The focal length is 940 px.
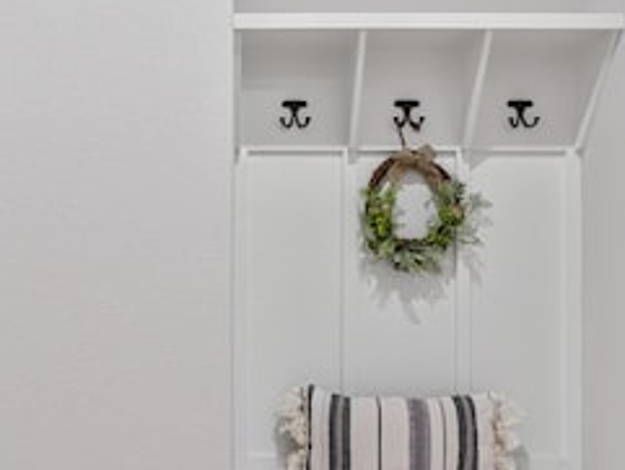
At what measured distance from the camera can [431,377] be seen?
263 cm

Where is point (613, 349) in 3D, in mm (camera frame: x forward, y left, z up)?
(2416, -754, -291)

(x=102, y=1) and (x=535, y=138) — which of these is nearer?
(x=102, y=1)

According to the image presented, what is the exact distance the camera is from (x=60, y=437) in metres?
1.96

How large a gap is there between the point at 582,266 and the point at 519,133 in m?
0.40

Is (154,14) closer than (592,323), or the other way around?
(154,14)

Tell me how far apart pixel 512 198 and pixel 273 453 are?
0.97 m

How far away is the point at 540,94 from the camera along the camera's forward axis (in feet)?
8.78

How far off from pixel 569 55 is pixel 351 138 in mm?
647

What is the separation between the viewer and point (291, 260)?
2617 millimetres

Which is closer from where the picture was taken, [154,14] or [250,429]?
[154,14]

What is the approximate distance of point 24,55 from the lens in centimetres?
198

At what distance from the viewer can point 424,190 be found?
2642 mm

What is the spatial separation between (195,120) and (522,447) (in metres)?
1.33

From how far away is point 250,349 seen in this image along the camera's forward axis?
2.60 m

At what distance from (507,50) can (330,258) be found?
74 cm

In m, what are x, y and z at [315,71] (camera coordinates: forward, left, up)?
(2.63, 0.00, 0.45)

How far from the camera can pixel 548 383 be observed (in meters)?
2.65

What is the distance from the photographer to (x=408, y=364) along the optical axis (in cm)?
263

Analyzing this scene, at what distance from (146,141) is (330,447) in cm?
96

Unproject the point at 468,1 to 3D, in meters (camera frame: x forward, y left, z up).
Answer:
(2.69, -0.43, 0.65)
